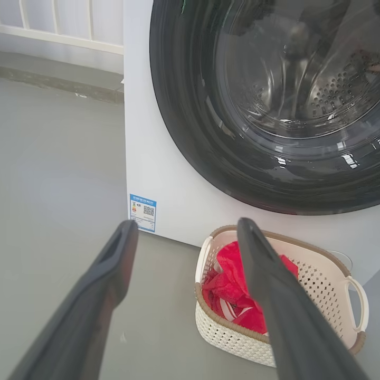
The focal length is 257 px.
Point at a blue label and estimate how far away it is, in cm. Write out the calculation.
Position in the image: (142, 213)
Edges: (130, 213), (156, 214)
Apparent size = sqrt((156 - 130)^2 + (214 - 213)^2) = 26 px
Actual size: about 6.5 cm
Depth = focal length * actual size / apparent size = 257 * 6.5 / 26 = 64.2 cm
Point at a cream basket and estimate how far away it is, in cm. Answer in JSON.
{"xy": [319, 285], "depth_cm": 59.4}
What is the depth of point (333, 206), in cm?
46.7
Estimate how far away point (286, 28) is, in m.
0.388
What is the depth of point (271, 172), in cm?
48.1
